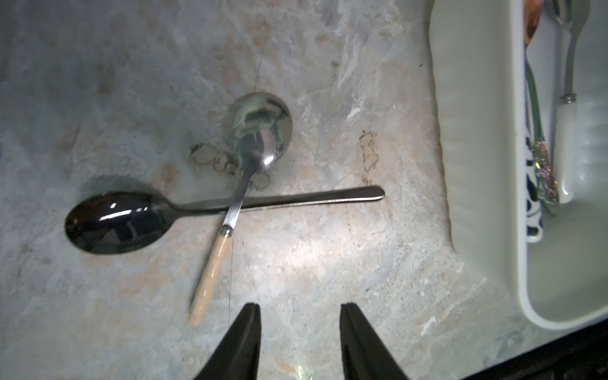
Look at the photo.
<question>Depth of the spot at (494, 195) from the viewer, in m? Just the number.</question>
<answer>0.139</answer>
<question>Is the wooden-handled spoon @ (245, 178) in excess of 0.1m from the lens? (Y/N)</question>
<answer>Y</answer>
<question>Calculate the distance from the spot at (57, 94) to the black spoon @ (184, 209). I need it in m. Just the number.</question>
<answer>0.098</answer>
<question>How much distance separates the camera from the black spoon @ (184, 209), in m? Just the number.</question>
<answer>0.154</answer>
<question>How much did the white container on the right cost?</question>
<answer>I can't tell from the photo.</answer>
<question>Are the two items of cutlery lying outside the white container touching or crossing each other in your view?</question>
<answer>Yes, one lies across the handle of the other.</answer>
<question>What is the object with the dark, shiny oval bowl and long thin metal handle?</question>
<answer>It is a dark metal spoon.</answer>
